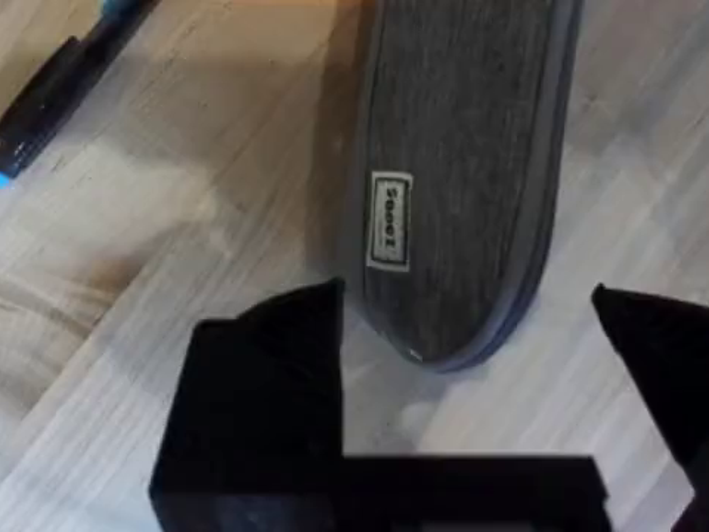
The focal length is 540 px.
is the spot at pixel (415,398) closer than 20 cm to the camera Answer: No
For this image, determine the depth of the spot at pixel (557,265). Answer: 28.9 cm
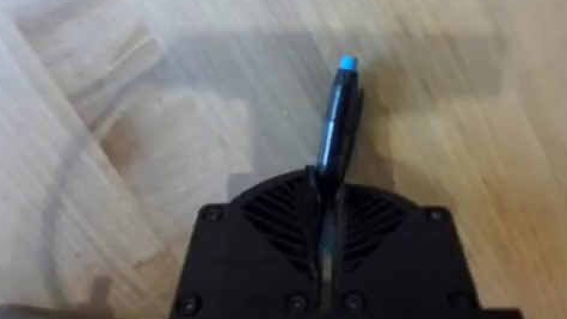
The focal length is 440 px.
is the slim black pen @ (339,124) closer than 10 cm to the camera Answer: No
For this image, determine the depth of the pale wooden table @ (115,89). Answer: 19.7 cm
